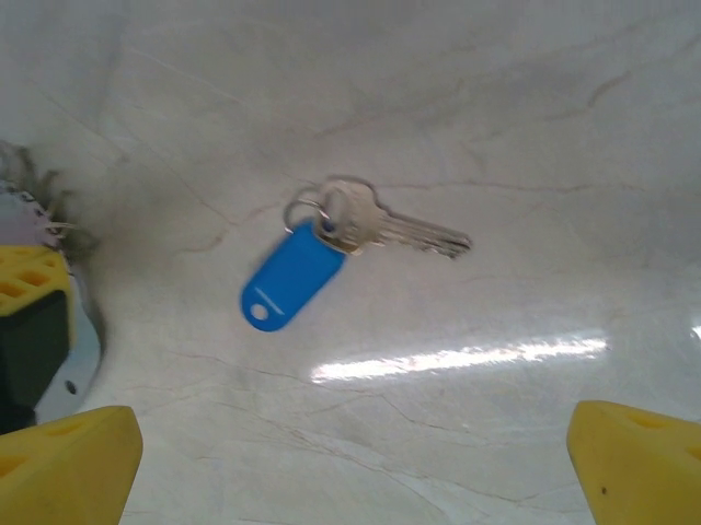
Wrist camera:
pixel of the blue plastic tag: x=290, y=287
